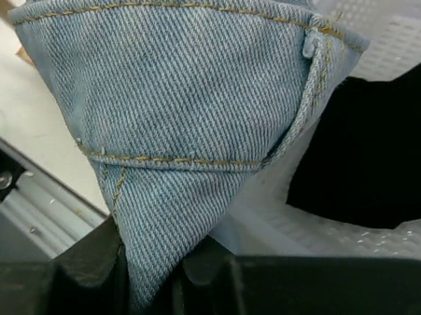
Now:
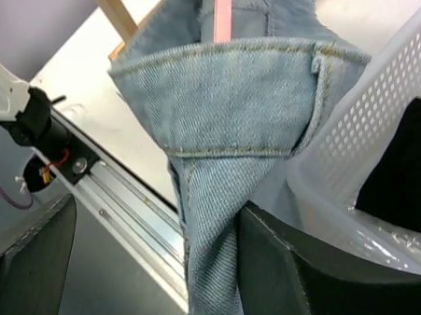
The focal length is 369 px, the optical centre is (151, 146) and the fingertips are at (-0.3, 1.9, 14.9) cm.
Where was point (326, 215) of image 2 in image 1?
[252, 229]
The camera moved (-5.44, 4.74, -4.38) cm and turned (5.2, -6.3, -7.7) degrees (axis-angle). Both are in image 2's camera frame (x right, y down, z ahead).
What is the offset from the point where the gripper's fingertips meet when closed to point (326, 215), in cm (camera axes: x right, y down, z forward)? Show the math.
In image 1: (252, 229)
Lens distortion: small
Without the rotation = (252, 229) rotated by (-5.2, 6.3, 7.7) degrees = (285, 285)
Parallax in y = 285 - 215 = 70 px
Pixels from centre = 285 - 146 = 139 px
Depth = (focal length × move down - pixels from centre × move ahead) / parallax = (369 × 4.74 - 139 × (-4.38)) / 70 = (1749.06 - (-608.82)) / 70 = 2357.88 / 70 = 33.7 cm
Right of the camera ≈ 16.2 cm
Down from the camera ≈ 6.4 cm
Offset = (right, down, depth) - fingertips = (16.2, 6.4, 33.7) - (-0.3, 1.9, 14.9) = (16.5, 4.5, 18.8) cm
Between the fingers? no
